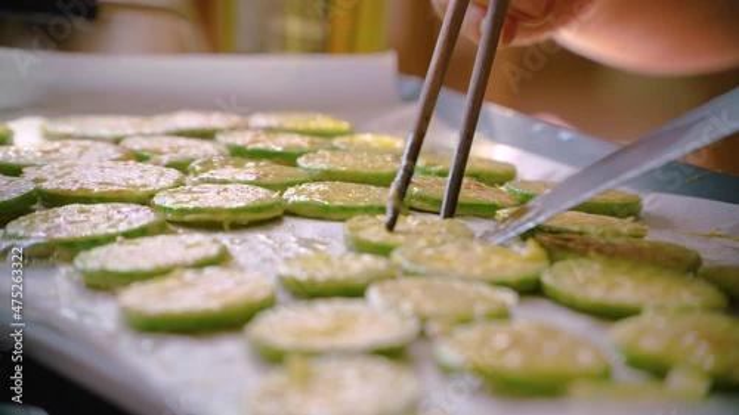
What's the real length of the round zucchini slice at (625, 288), longest dimension? Use m. Just the number.
0.048
depth from camera for the round zucchini slice at (625, 288)
Use m. Just the number.
0.332
